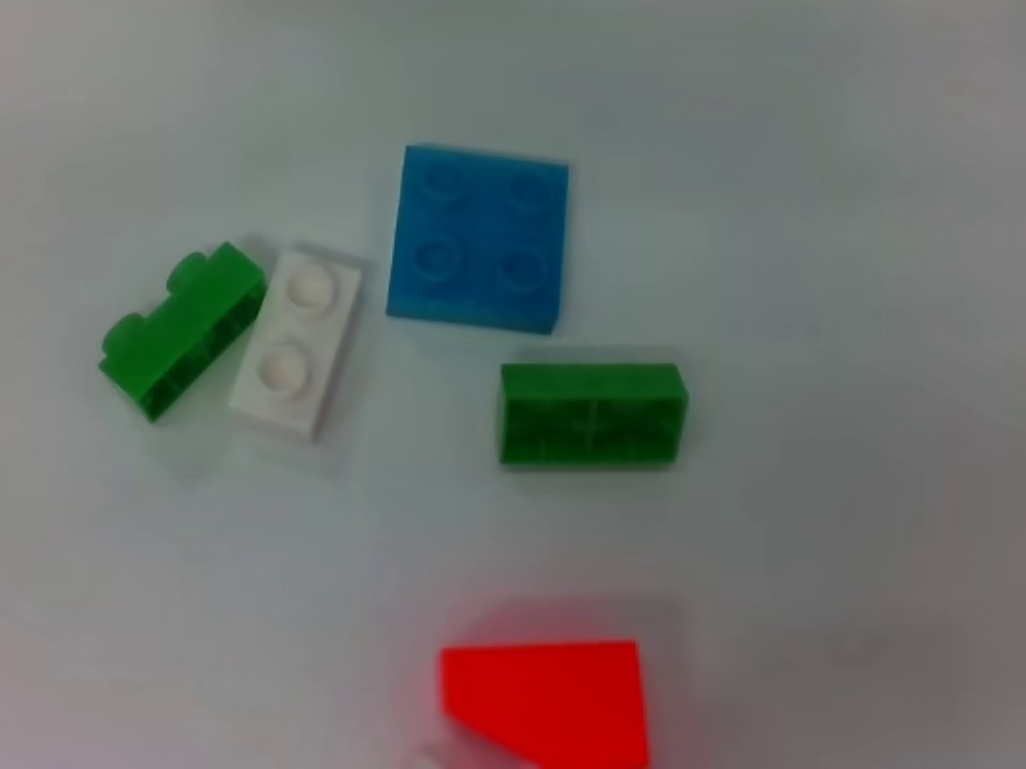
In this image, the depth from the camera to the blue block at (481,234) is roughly 8 inches.
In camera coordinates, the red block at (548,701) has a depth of 7 inches.
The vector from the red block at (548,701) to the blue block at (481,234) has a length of 3 inches.
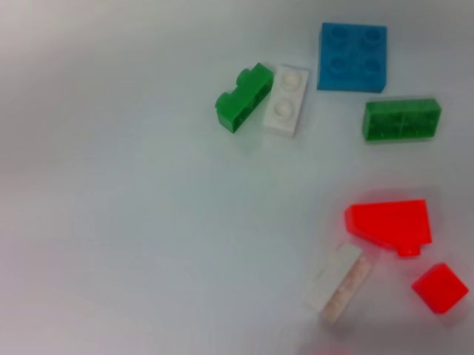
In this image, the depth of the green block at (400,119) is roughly 8 inches.
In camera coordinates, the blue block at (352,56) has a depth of 9 inches.
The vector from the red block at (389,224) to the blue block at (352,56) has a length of 3 inches.
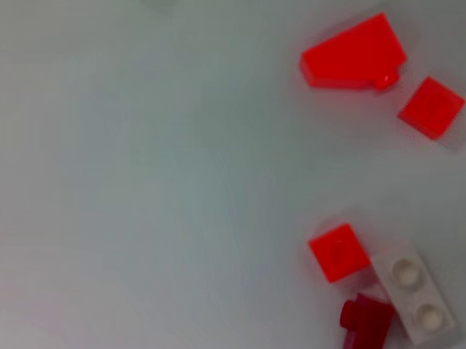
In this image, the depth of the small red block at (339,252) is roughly 7 inches.
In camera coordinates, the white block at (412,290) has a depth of 7 inches.
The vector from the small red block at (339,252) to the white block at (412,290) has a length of 1 inch.
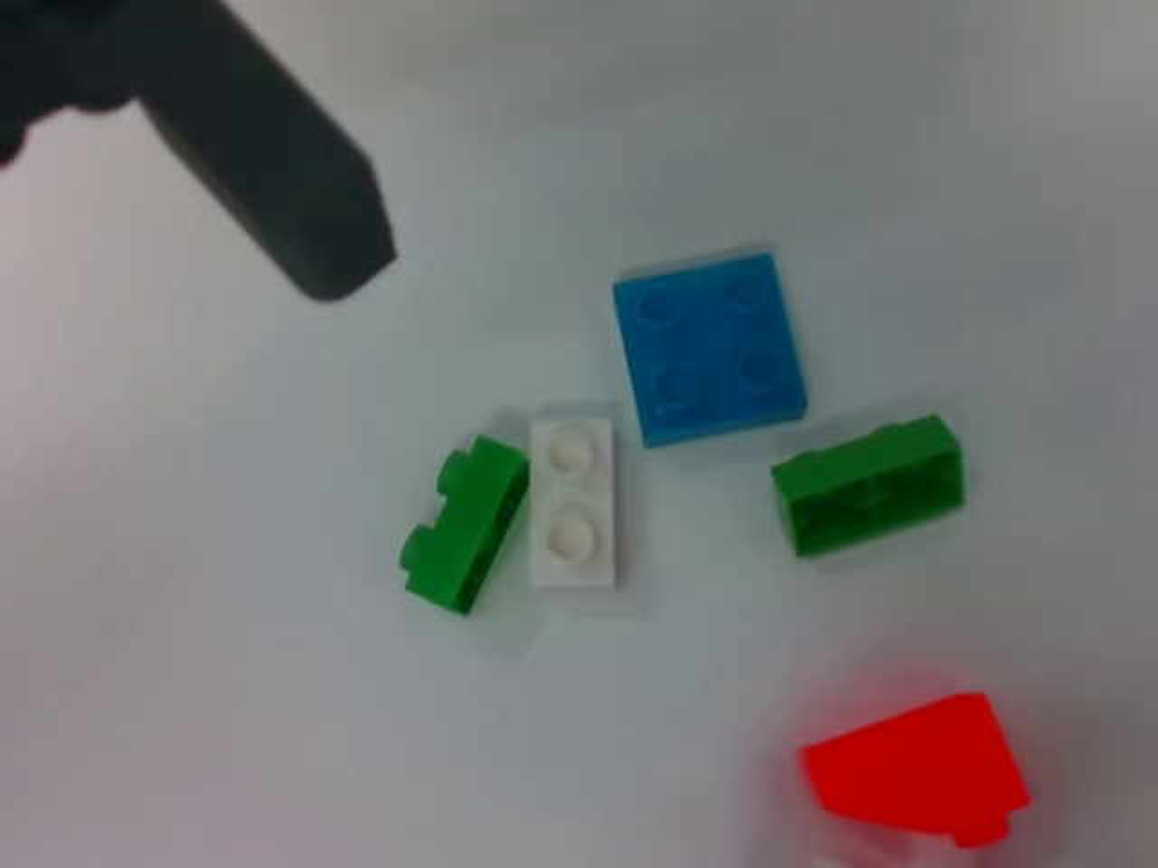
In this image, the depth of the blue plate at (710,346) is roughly 8 inches.
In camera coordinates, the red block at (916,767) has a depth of 7 inches.
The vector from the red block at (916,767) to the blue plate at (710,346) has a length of 3 inches.
